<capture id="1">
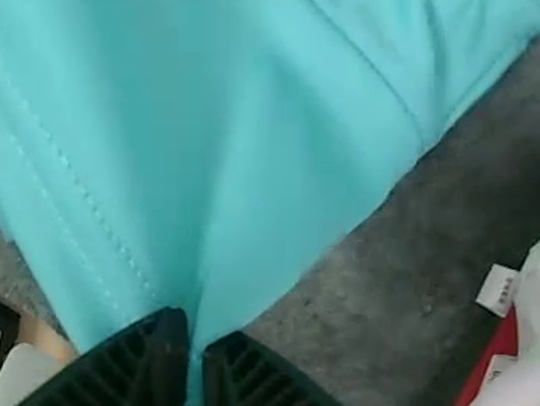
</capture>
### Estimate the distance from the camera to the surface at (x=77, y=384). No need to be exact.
The surface at (x=77, y=384) sits about 10 centimeters away.

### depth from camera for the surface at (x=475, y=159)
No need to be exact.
That's 21 centimeters.

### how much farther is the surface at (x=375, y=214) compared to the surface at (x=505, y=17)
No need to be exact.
It's 4 centimeters farther away.

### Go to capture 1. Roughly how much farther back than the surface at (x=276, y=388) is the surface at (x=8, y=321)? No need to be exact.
By about 10 centimeters.

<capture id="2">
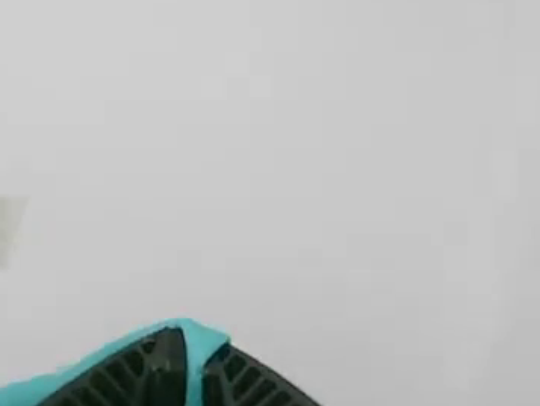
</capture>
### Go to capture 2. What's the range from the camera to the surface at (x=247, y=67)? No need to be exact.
Roughly 52 centimeters from the viewpoint.

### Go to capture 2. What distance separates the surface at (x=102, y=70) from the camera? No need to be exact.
Roughly 53 centimeters from the viewpoint.

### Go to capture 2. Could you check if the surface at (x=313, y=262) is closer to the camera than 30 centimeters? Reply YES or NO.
NO

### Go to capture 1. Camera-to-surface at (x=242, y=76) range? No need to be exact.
Depth: 16 centimeters.

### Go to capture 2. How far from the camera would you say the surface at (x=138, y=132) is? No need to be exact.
53 centimeters, roughly.

